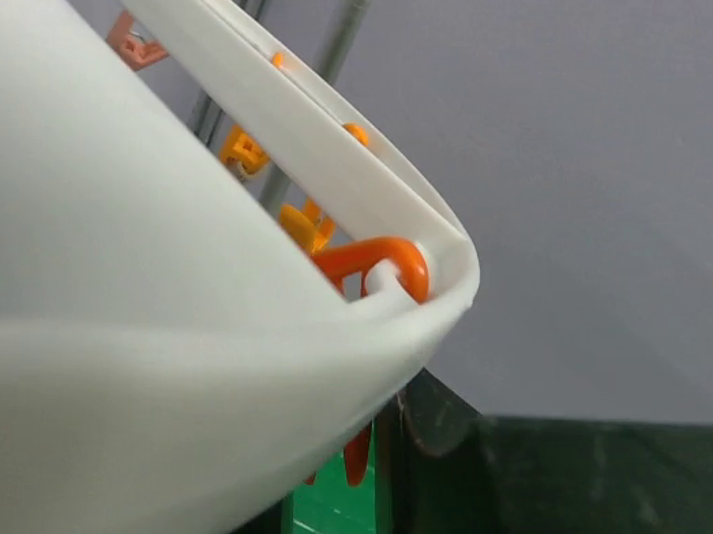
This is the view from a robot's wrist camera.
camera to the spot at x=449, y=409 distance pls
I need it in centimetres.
8.6 centimetres
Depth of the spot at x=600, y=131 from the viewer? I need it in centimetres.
49.5 centimetres
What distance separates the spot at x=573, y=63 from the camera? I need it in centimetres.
48.3 centimetres
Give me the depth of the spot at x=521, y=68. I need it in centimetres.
50.6 centimetres
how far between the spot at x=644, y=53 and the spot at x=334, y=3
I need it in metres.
0.312 metres
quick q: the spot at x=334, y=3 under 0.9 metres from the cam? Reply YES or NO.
YES
